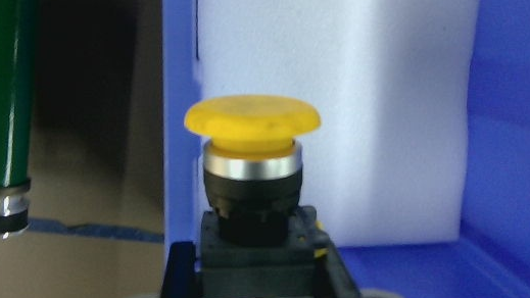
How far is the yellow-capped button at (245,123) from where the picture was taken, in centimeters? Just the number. 13.6
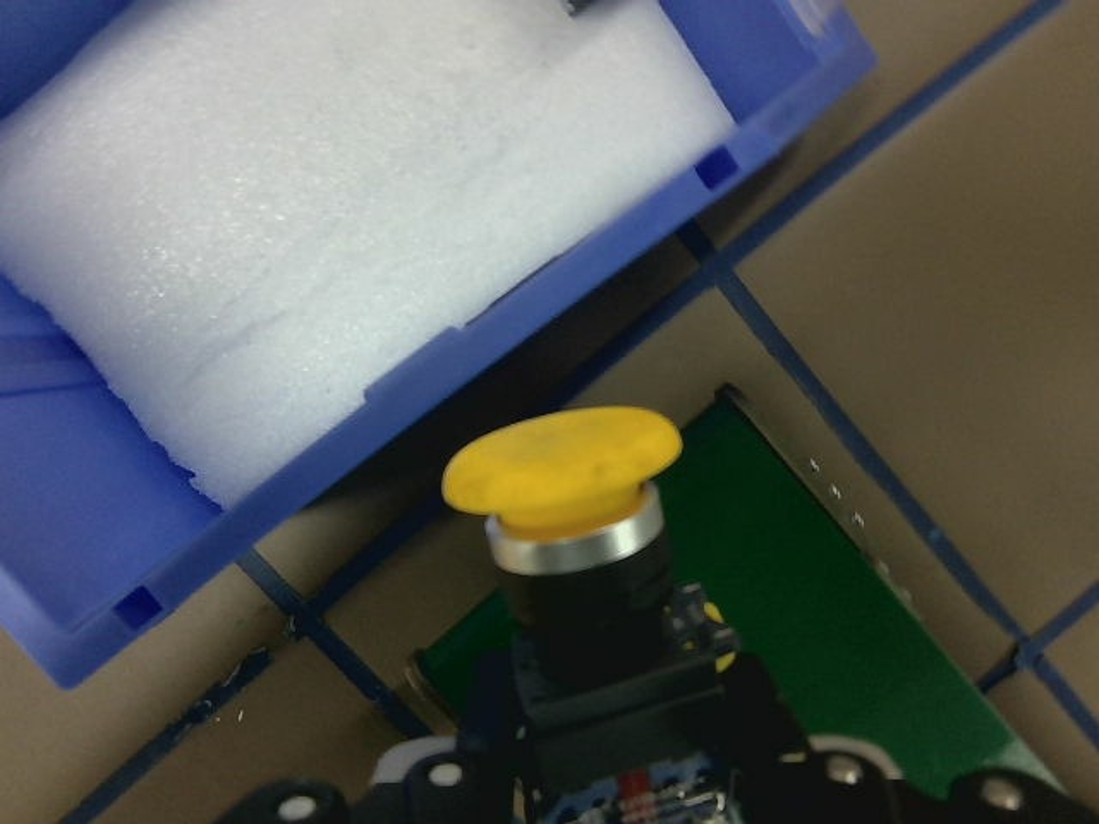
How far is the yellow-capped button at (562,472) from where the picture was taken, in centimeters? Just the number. 13.5
